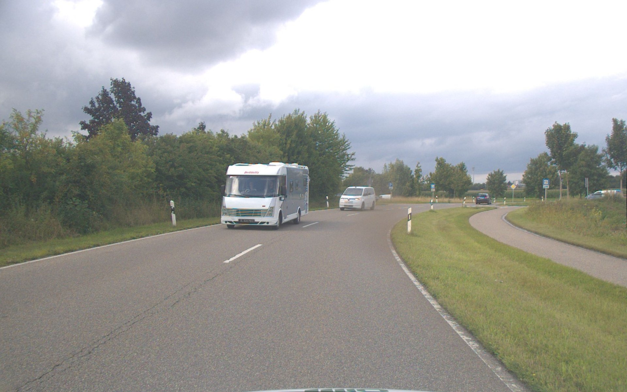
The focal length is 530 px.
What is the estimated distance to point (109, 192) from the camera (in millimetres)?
18955

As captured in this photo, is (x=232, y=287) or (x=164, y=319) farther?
(x=232, y=287)

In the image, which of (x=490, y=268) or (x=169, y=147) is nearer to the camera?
(x=490, y=268)

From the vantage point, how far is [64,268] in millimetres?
9841

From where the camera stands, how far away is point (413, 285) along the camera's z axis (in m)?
9.07

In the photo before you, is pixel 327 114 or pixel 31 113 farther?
pixel 327 114

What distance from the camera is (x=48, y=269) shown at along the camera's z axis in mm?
9640

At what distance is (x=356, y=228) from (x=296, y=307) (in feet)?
52.5

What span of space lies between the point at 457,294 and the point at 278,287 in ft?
9.14

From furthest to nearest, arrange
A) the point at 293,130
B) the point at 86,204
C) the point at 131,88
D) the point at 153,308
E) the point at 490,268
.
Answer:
the point at 293,130
the point at 131,88
the point at 86,204
the point at 490,268
the point at 153,308

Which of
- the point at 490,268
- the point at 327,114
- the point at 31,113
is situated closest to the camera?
the point at 490,268

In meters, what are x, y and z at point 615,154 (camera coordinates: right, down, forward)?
(27.92, -3.47, 49.57)

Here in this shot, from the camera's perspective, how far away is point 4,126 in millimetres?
15683

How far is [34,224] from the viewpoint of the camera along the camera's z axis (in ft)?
49.3

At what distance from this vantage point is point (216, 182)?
107ft

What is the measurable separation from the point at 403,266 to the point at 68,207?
1130 centimetres

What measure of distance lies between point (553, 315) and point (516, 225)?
849 inches

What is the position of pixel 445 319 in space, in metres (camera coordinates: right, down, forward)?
(1.60, 1.52, 6.64)

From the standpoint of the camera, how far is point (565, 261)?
1309 centimetres

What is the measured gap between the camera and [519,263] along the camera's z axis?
12.3 m

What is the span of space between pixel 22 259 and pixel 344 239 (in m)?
9.62

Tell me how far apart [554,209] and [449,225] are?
991 cm

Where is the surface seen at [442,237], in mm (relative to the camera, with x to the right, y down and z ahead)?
(4559, 1587, 19462)
